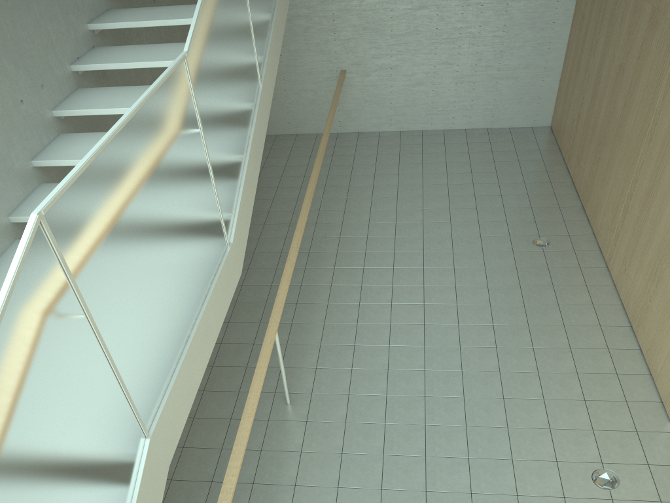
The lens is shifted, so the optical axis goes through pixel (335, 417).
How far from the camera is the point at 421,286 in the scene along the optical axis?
5.76 meters

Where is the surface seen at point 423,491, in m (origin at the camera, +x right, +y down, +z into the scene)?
(0.64, 0.54, 4.05)

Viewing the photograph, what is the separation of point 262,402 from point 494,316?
240 centimetres

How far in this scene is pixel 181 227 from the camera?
2667 mm

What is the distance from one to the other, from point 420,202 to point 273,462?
4.30m

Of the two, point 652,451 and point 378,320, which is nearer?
point 652,451

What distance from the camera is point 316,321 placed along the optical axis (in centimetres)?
548

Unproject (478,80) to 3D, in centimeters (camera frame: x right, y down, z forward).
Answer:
(204, -480, 790)

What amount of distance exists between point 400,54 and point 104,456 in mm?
7947

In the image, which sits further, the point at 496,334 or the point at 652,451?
the point at 496,334

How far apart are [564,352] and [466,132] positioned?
16.4 ft

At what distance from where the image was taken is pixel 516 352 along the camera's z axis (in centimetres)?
499

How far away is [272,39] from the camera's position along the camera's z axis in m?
4.23

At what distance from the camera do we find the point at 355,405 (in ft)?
15.4

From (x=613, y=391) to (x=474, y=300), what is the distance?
5.35ft

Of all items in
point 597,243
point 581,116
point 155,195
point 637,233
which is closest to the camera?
point 155,195

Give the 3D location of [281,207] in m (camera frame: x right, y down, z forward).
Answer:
(-0.69, -2.70, 7.12)

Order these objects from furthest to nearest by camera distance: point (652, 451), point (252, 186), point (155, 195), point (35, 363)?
point (652, 451)
point (252, 186)
point (155, 195)
point (35, 363)

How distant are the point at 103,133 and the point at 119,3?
72.2 inches

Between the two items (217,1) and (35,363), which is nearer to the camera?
(35,363)

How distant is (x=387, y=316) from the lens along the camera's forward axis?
215 inches

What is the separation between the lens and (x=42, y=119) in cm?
399

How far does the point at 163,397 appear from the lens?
2520 millimetres
